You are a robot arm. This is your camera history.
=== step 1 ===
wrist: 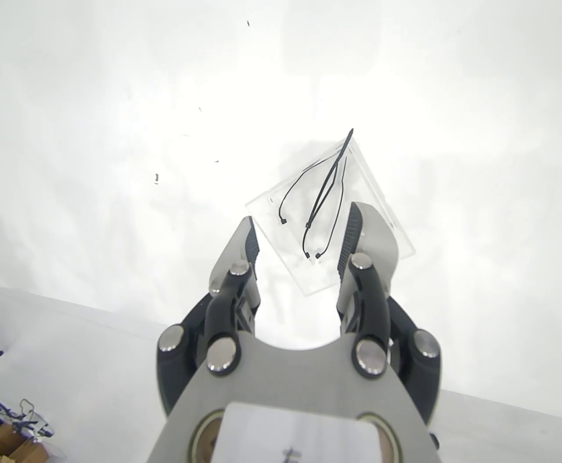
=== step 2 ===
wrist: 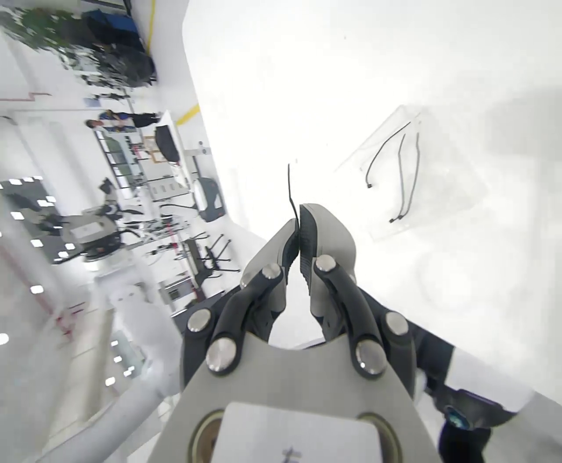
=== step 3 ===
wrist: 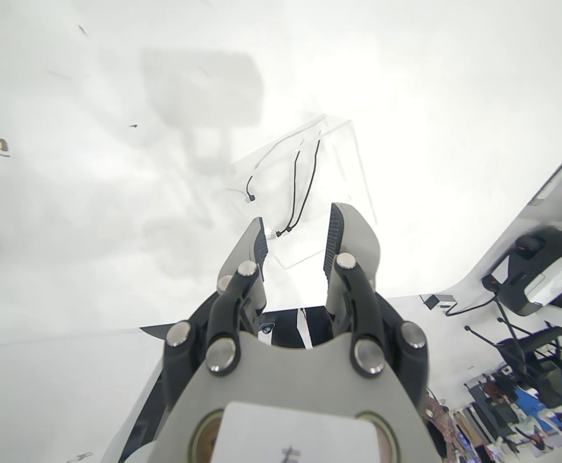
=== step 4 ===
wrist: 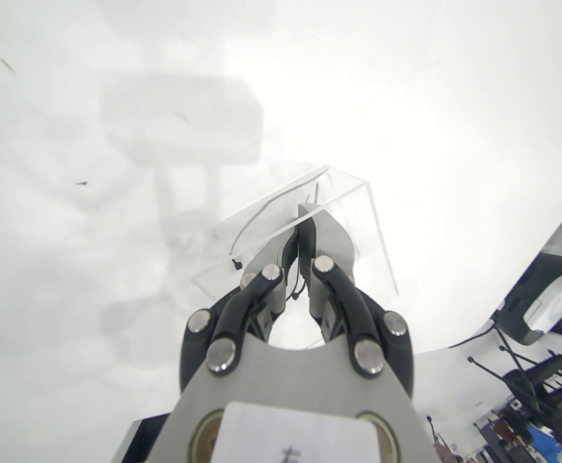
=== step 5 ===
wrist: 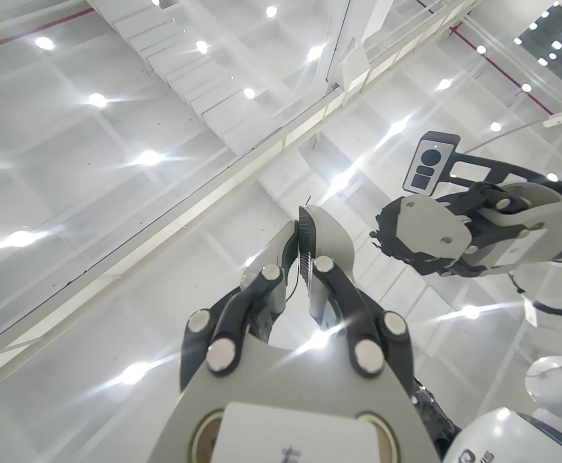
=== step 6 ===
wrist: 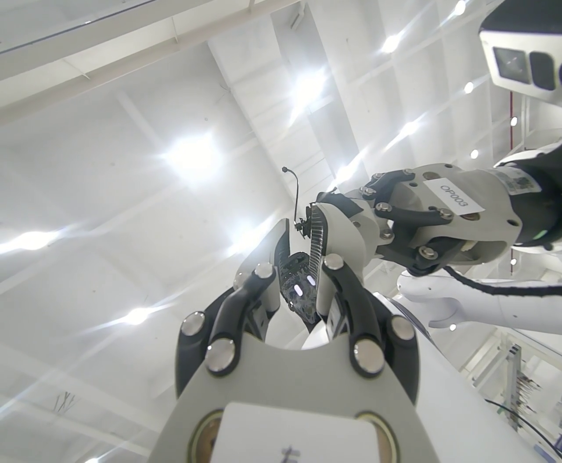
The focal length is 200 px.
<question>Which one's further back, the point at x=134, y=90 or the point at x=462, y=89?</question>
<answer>the point at x=462, y=89</answer>
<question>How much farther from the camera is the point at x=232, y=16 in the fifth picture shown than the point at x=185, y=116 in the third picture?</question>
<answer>355.3 cm</answer>
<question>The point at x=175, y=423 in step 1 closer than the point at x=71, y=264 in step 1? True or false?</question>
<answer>true</answer>
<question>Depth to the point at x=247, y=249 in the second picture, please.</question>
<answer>approximately 289.4 cm</answer>
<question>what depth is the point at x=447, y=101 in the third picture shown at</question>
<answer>approximately 16.9 cm</answer>
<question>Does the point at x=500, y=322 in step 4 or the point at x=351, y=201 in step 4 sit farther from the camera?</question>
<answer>the point at x=500, y=322 in step 4</answer>
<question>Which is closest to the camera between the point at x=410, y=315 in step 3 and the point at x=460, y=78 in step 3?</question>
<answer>the point at x=460, y=78 in step 3</answer>
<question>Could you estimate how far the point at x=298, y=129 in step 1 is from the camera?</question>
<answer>approximately 16.8 cm</answer>
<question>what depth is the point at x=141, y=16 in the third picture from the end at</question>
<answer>approximately 8.2 cm</answer>
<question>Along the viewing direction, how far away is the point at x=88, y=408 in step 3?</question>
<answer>approximately 158.4 cm</answer>
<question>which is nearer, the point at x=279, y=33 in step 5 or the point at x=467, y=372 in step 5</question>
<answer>the point at x=467, y=372 in step 5</answer>
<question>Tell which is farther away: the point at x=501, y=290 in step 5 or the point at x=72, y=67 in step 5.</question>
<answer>the point at x=501, y=290 in step 5</answer>
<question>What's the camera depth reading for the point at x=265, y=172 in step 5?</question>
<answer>approximately 322.5 cm</answer>
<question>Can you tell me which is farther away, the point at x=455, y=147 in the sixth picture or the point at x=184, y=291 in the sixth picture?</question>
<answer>the point at x=455, y=147 in the sixth picture</answer>
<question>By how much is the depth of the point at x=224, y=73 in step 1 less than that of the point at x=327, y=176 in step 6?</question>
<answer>262.9 cm</answer>
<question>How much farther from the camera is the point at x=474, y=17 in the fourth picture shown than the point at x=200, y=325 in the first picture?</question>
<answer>4.2 cm</answer>
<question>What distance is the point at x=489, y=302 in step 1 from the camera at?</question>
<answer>approximately 17.5 cm</answer>
